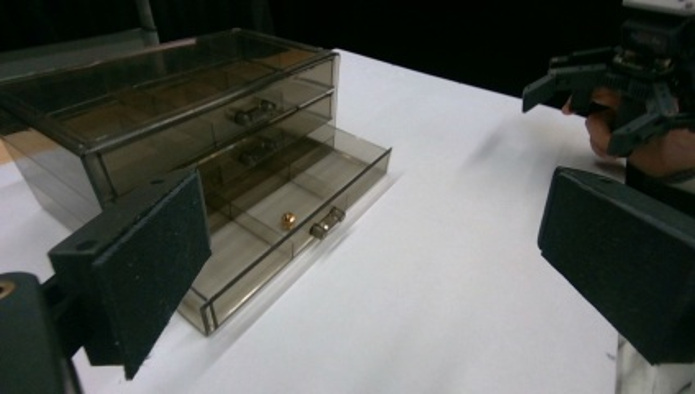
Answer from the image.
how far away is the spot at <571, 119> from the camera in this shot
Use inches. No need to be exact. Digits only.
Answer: 20
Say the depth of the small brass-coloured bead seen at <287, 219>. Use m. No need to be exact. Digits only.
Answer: 0.29
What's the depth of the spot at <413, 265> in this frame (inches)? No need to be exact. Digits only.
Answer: 11
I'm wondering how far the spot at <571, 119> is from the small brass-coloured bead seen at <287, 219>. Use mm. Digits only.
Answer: 448
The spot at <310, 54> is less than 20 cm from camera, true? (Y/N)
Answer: N.
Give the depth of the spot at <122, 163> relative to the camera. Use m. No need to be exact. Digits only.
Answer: 0.20
